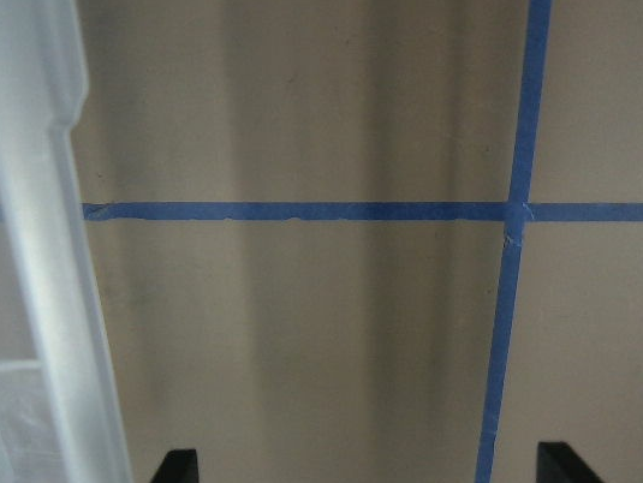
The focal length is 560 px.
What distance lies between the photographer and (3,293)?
31.5 cm

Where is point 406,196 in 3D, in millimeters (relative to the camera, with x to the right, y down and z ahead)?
(44, -23, 289)

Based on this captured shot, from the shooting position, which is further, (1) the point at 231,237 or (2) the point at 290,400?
(2) the point at 290,400

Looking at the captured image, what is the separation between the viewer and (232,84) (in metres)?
0.273

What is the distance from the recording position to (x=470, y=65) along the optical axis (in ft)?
0.870

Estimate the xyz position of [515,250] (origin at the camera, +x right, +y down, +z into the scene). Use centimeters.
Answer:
(10.3, 0.5, 29.6)

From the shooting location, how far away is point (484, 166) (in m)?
0.281

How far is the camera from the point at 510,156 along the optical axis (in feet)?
0.916

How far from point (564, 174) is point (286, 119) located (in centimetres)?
14.1

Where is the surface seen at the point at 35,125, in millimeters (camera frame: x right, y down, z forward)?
(-144, -58, 282)

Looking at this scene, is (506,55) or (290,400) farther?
(290,400)

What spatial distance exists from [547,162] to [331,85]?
114mm

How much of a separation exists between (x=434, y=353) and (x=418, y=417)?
0.045m

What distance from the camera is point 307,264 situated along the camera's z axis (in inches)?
11.97

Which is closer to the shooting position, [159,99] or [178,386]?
[159,99]

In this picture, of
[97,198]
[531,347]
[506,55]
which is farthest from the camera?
[531,347]

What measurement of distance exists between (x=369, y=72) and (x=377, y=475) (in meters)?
0.245

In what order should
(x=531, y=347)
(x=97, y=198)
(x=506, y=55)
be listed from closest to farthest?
(x=506, y=55), (x=97, y=198), (x=531, y=347)

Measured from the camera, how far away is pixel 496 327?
1.025 feet

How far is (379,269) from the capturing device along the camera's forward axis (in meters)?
0.303

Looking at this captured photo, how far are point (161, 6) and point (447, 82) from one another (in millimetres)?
138

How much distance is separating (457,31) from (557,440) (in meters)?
0.246

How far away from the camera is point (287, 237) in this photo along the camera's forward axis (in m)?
0.299
